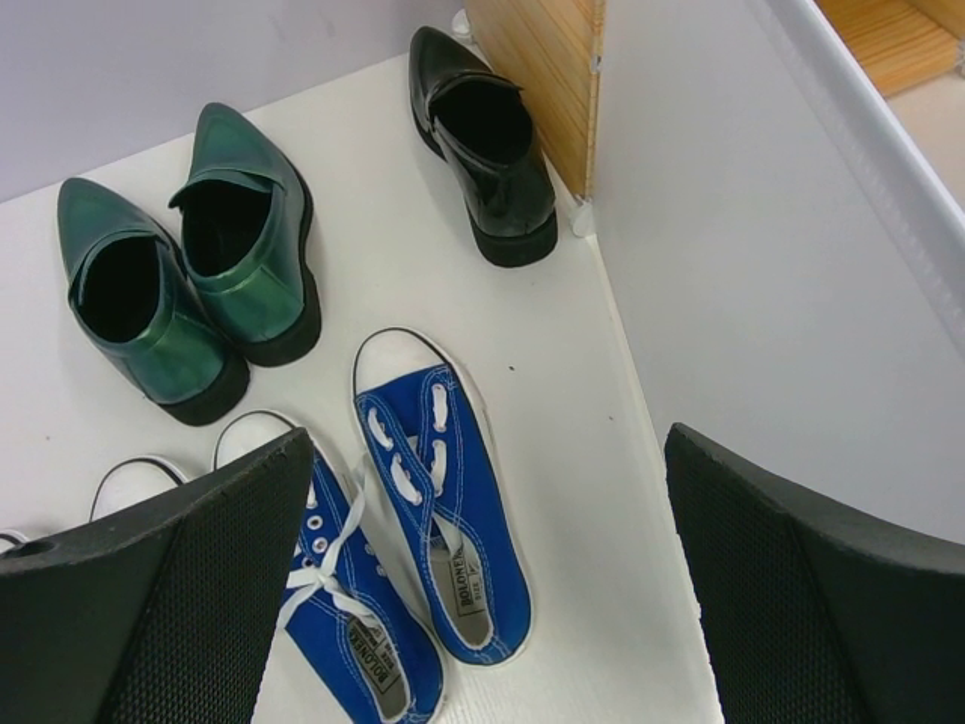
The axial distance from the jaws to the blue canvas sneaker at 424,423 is 148 millimetres.
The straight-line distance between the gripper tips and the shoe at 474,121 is 417 millimetres.
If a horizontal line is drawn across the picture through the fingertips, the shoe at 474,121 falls above it.
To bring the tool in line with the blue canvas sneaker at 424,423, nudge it left.
